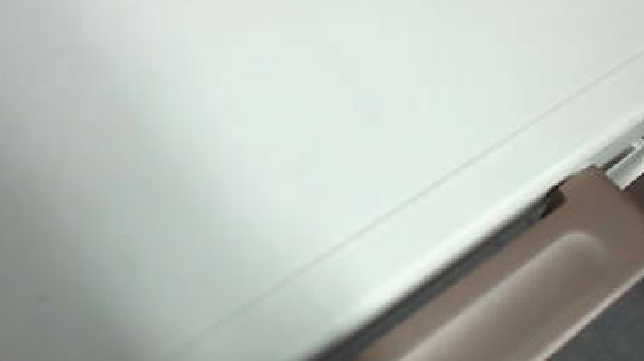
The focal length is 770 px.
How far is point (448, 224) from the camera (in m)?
0.145
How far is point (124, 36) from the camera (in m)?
0.144
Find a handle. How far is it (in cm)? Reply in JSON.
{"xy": [543, 299], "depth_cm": 15.5}
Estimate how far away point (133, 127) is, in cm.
13.8
